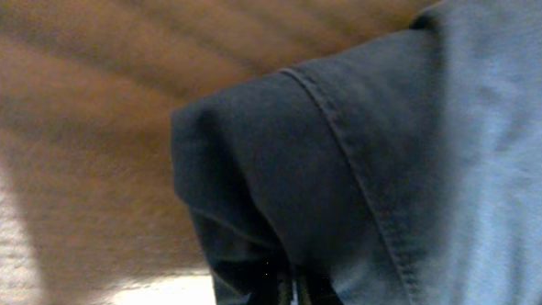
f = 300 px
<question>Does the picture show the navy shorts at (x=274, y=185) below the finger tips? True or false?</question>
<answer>False</answer>
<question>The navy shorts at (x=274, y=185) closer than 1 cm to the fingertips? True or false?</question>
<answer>False</answer>
